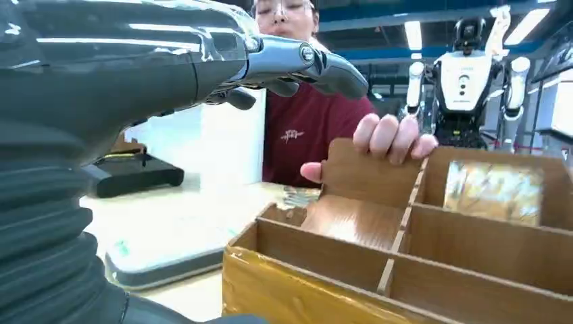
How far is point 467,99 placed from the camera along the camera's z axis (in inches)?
75.16

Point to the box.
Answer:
(379, 269)

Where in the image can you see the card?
(492, 190)
